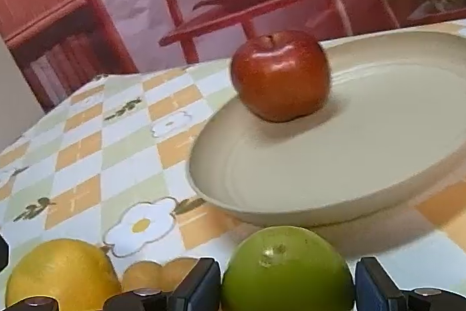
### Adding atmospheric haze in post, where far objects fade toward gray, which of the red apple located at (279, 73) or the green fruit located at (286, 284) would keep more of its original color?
The green fruit

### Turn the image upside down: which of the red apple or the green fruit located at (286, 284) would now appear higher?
The green fruit

